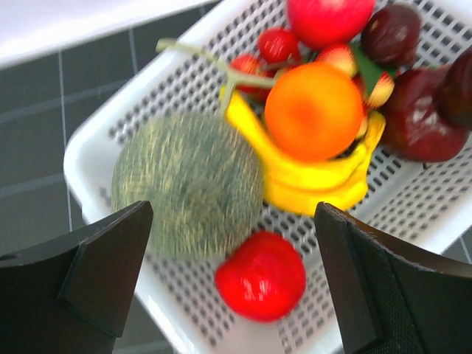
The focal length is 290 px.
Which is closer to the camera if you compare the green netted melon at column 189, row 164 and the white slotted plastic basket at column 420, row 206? The green netted melon
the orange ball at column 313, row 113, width Approx. 0.073m
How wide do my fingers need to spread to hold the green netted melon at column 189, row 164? Approx. 0.108m
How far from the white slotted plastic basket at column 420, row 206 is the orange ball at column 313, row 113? Approx. 0.127m
